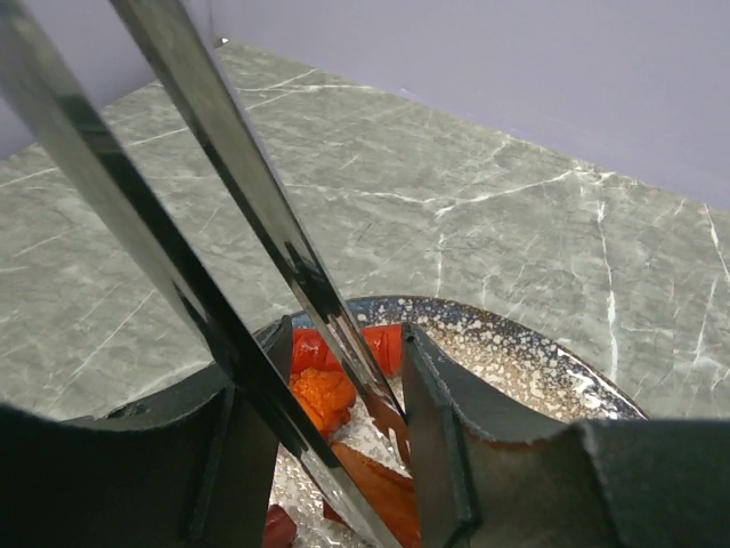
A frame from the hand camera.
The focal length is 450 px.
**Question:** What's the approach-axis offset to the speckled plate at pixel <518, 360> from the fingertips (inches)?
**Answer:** 2.0 in

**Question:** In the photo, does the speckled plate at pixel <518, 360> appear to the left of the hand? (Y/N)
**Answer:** N

